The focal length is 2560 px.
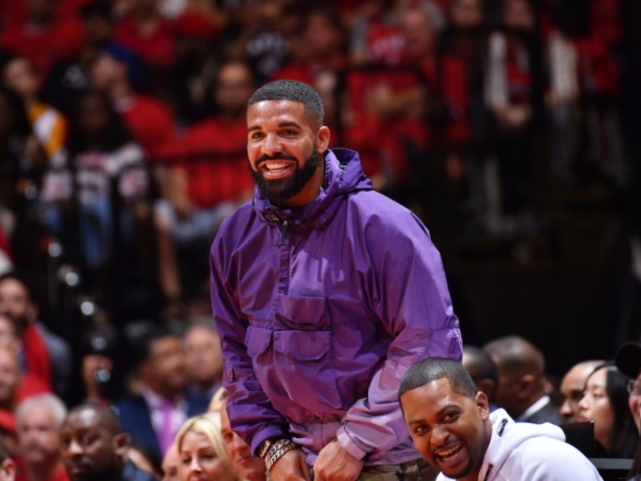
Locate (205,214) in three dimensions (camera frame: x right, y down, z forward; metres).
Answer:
(-0.82, -0.18, 18.23)

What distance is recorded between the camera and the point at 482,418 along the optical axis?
24.8ft

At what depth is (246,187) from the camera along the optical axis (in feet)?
58.4

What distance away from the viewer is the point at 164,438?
1540 centimetres

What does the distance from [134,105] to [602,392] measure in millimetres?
10525

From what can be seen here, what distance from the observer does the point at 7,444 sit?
13.6m

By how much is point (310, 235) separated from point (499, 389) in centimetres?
398

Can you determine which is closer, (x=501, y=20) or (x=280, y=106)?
(x=280, y=106)

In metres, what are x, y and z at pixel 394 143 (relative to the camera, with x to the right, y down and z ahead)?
(0.51, -0.66, 17.47)

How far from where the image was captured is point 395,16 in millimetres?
20472

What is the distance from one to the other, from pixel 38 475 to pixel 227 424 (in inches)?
155

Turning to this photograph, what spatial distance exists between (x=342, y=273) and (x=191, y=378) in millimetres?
8582

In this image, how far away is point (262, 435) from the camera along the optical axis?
308 inches

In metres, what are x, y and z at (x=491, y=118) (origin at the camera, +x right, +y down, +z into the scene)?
(1.16, -0.83, 17.32)

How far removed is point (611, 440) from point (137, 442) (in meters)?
4.69

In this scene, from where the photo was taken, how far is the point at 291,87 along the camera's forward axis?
7.59 m

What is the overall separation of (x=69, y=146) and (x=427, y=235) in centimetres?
1170

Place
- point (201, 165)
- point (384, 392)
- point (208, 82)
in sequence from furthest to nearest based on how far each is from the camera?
point (208, 82), point (201, 165), point (384, 392)

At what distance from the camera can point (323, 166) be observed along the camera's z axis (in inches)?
308

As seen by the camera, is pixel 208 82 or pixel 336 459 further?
pixel 208 82

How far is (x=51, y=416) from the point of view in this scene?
1376cm

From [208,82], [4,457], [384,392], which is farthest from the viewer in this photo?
[208,82]

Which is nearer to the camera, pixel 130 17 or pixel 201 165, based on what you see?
pixel 201 165
